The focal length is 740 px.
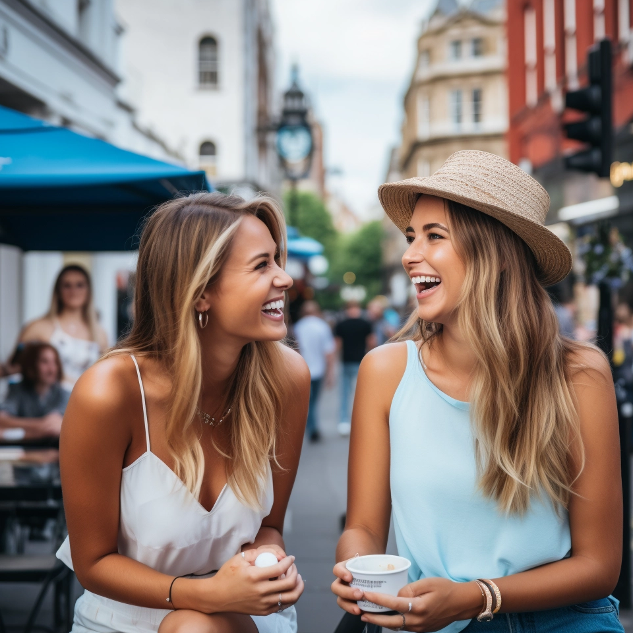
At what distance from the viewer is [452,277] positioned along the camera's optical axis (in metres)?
2.20

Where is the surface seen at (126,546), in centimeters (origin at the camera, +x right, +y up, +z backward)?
(-57, -69, -221)

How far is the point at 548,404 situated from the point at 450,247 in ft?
1.78

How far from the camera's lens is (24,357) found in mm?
5204

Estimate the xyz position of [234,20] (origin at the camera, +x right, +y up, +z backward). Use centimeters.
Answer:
(-359, 1294, -3241)

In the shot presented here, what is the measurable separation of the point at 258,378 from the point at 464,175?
927 millimetres

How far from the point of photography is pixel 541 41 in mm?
18627

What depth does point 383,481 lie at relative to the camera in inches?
90.9

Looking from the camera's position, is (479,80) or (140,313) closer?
(140,313)

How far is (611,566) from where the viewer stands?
83.1 inches

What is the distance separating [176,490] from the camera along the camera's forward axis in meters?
2.15

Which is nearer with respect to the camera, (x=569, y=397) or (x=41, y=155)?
(x=569, y=397)

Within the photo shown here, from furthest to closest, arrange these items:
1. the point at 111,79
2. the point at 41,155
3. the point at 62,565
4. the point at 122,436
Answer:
1. the point at 111,79
2. the point at 41,155
3. the point at 62,565
4. the point at 122,436

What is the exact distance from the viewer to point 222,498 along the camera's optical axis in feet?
7.31

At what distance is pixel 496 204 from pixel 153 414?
117 cm

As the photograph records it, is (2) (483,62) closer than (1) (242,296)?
No

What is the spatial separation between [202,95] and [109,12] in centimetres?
1804

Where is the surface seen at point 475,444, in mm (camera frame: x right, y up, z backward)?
(467, -374, -2165)

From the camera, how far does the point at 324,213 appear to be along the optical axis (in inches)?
2763

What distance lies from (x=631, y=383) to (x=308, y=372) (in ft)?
26.7

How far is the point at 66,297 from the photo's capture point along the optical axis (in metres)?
5.97

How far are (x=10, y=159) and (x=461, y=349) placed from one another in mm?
2654

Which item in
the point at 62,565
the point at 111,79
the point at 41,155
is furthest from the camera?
the point at 111,79
